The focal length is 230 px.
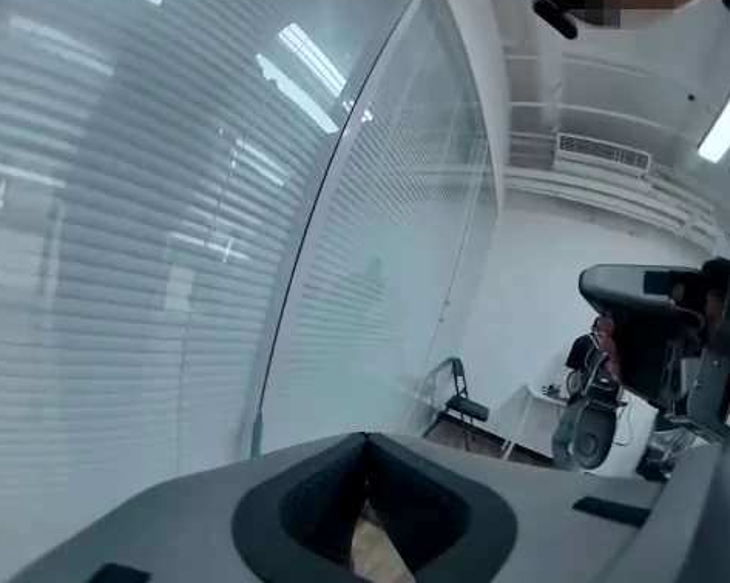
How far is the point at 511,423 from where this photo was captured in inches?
77.33

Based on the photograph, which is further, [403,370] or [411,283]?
[403,370]

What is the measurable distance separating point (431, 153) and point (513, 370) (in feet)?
7.28

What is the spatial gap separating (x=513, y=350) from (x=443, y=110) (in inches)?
86.52

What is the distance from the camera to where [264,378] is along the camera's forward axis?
1.441ft

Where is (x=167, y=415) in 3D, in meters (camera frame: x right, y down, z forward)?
(-0.330, 0.195, 0.282)

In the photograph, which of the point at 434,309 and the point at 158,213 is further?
the point at 434,309

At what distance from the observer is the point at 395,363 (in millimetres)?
977

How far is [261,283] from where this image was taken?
1.304ft

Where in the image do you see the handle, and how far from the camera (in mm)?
(258, 435), 424 mm

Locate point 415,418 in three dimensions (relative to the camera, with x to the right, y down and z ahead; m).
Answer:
(0.388, 0.954, 1.571)

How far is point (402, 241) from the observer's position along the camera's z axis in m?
0.77

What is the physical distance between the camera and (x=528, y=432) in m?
1.86

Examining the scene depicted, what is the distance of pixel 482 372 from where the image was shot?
7.194ft

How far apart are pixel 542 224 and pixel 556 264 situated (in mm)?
466

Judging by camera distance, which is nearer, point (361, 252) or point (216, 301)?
point (216, 301)

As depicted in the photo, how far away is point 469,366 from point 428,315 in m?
1.50

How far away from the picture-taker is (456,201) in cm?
112.0
